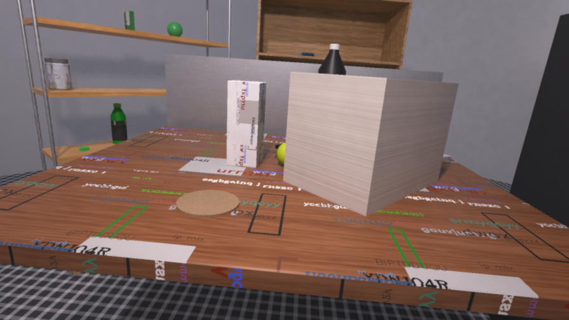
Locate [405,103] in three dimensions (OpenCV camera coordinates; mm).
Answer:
(198, -93, 504)

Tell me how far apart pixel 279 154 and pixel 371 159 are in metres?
0.28

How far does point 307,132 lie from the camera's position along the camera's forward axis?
575 millimetres

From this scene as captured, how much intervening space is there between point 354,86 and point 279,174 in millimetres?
276

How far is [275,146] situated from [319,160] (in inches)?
14.25

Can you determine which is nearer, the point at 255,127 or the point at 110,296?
the point at 255,127

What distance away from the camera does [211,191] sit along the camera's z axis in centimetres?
55.3

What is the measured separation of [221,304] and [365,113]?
3.204 feet

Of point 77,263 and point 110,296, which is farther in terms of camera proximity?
point 110,296

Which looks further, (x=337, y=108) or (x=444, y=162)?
(x=444, y=162)

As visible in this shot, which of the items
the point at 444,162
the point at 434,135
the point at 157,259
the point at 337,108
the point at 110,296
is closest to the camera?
the point at 157,259

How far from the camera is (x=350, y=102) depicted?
496 mm

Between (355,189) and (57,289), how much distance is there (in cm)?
125.6

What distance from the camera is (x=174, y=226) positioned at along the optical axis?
432mm

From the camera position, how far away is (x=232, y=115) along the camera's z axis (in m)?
0.69

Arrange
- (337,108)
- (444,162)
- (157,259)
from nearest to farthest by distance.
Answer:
(157,259), (337,108), (444,162)

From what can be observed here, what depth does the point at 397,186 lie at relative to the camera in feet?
1.85

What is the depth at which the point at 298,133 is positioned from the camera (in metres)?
0.59

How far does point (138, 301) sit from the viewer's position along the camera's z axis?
1.14m

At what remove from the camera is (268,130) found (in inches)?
45.37

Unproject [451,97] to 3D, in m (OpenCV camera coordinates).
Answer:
(0.344, -0.129, 0.637)

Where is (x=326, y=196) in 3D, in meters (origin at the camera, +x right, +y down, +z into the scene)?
(0.076, 0.067, 0.563)

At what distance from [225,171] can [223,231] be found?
0.26m
